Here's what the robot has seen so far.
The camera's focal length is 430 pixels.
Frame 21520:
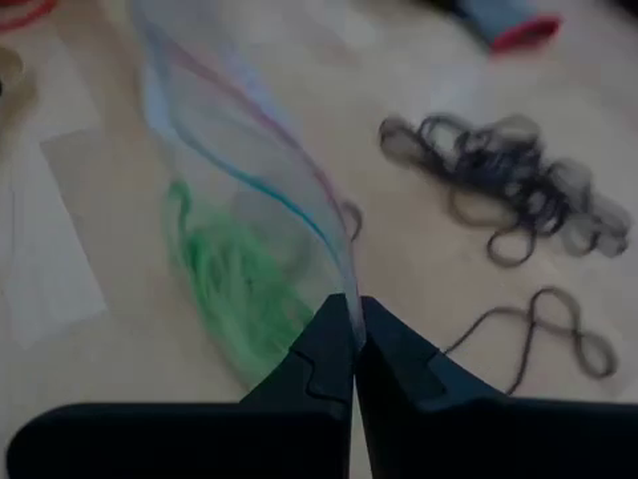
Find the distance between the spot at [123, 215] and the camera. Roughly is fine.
0.26 m.
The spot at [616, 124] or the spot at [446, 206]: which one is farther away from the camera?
The spot at [616, 124].
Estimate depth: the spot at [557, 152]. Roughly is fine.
0.35 m.
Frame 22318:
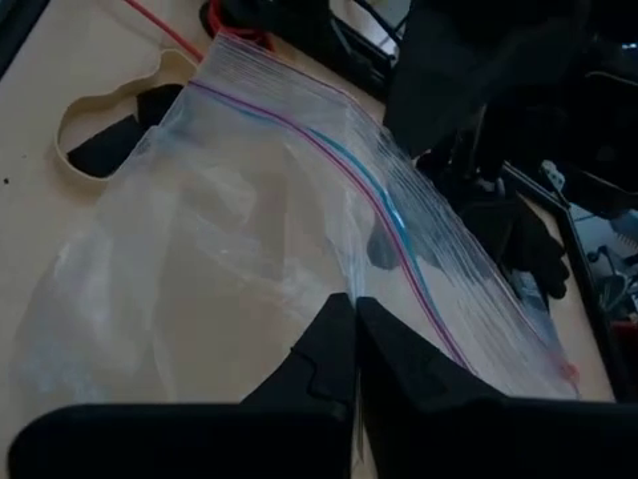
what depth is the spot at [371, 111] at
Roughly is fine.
0.50 m.
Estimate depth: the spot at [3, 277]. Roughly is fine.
0.21 m.
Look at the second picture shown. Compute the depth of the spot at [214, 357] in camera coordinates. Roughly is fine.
0.24 m.
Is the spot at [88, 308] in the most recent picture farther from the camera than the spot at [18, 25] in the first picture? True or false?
False.
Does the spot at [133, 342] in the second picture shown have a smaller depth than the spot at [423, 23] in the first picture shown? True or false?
True.
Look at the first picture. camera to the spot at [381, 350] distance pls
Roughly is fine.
0.07 m.
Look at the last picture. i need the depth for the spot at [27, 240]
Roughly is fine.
0.22 m.
